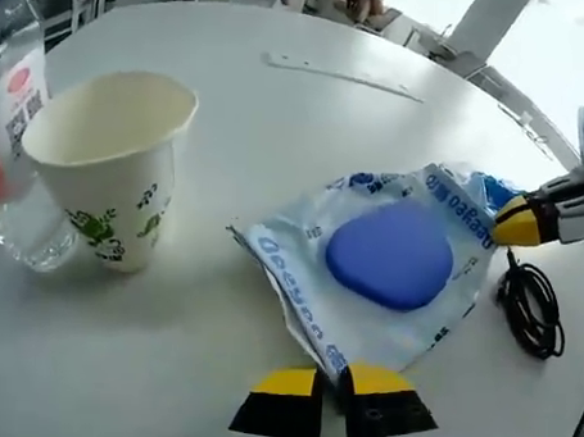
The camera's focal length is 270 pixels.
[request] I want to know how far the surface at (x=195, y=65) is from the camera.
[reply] Roughly 284 millimeters from the viewpoint.
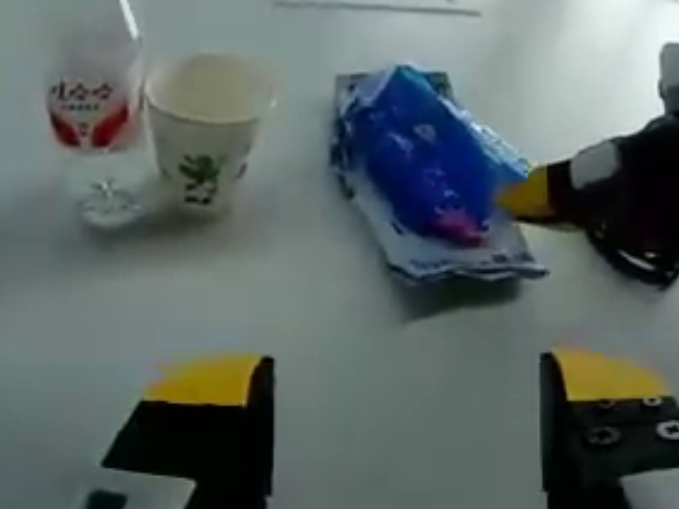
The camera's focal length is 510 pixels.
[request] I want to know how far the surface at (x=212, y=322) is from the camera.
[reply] Roughly 268 millimeters from the viewpoint.
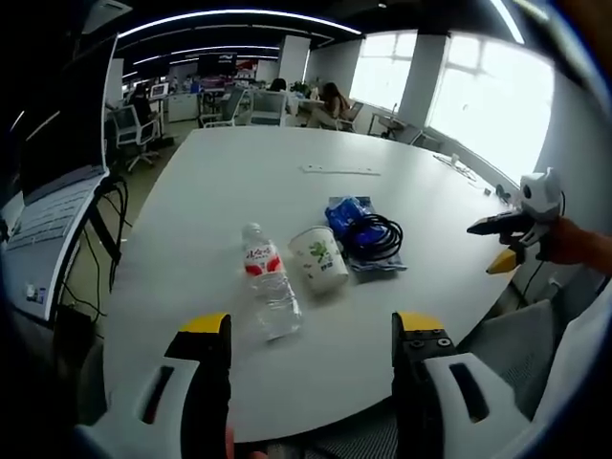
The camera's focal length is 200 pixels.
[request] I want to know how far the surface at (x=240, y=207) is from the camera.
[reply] Roughly 409 millimeters from the viewpoint.
